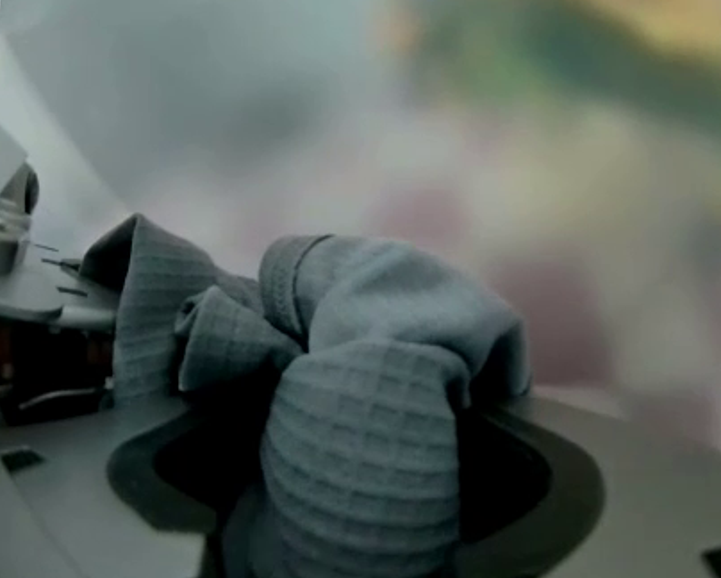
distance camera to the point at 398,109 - 26.0 centimeters
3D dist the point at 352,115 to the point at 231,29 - 21.5 centimeters
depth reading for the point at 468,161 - 26.0 centimeters
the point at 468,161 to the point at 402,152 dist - 7.3 centimeters
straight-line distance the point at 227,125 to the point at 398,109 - 23.2 centimeters
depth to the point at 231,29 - 23.2 centimeters
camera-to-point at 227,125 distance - 29.9 centimeters
